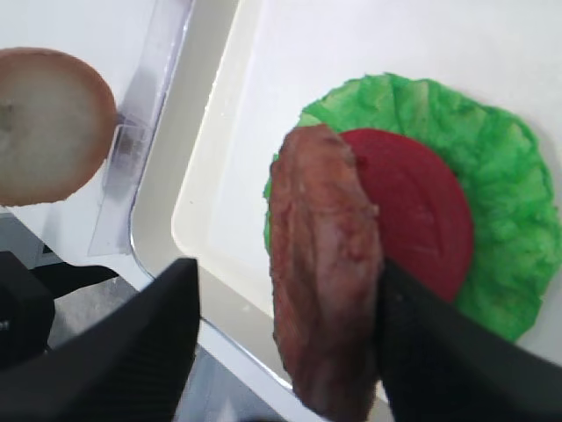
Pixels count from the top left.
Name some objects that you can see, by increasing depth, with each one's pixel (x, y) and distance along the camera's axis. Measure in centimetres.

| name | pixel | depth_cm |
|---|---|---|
| green toy lettuce | [495, 158] | 15.4 |
| red toy tomato slice | [426, 226] | 15.6 |
| white plastic tray | [279, 57] | 22.6 |
| round brown toy food | [58, 116] | 25.3 |
| white plastic tray | [134, 46] | 29.4 |

